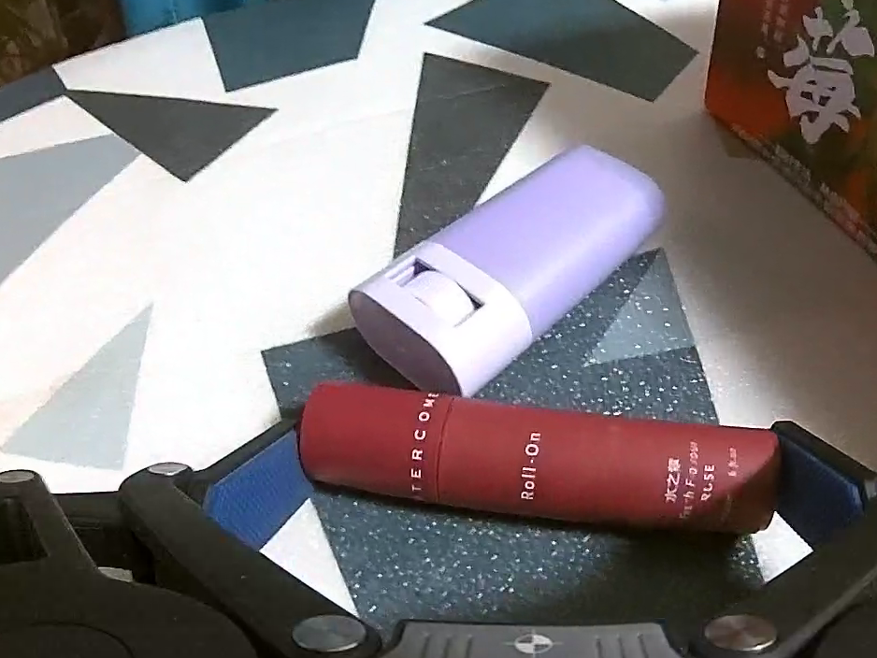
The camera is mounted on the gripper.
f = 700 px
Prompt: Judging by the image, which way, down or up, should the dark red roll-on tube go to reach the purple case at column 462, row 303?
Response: up

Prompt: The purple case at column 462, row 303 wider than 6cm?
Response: nope

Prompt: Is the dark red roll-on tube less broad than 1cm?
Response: nope

